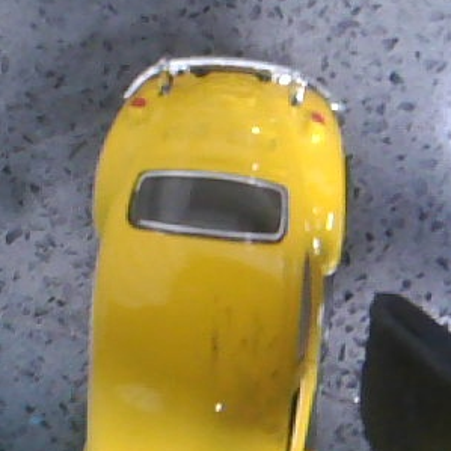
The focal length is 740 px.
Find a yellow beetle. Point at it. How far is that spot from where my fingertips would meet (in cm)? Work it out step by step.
Where the fingertips would meet: pixel (164, 388), depth ≈ 11.6 cm
Yellow beetle: pixel (220, 177), depth ≈ 11.1 cm
Ahead = object depth - fingertip depth = 11.1 - 11.6 = -0.5 cm
Right of the fingertips ≈ 0.8 cm
Down from the fingertips ≈ -3.3 cm
Straight-line distance = sqrt(ahead^2 + right^2 + down^2) = sqrt((-0.5)^2 + 0.8^2 + (-3.3)^2) = 3.4 cm
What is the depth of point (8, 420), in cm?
16.7
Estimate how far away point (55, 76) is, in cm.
15.0
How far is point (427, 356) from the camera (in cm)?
9.3
